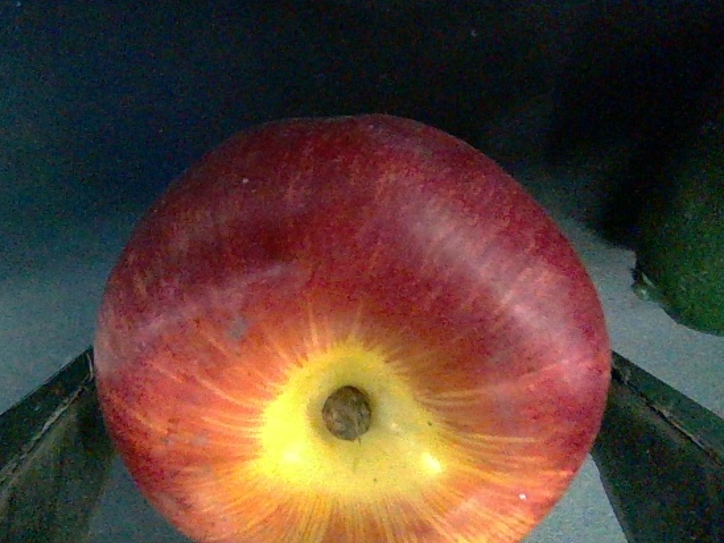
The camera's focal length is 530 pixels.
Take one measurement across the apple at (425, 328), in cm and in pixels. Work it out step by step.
True span ~ 7.0 cm
Edge pixels: (98, 328), (605, 328)
Span in pixels = 605 - 98 = 507 px
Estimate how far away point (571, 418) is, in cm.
6.7
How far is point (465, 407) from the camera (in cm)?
6.5
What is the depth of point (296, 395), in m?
0.068
